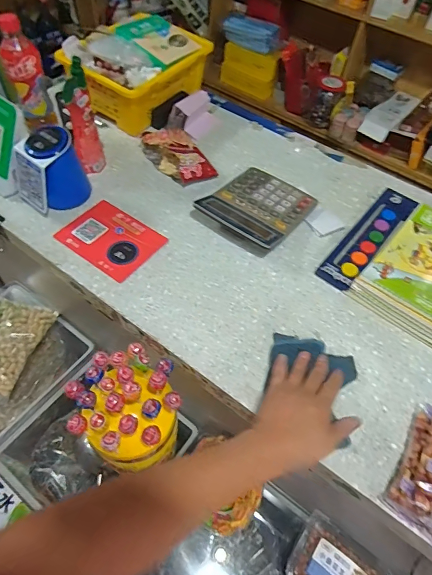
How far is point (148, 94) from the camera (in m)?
0.79
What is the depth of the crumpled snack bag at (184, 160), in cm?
77.1
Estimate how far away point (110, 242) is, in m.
0.66
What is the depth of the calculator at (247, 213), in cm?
70.4
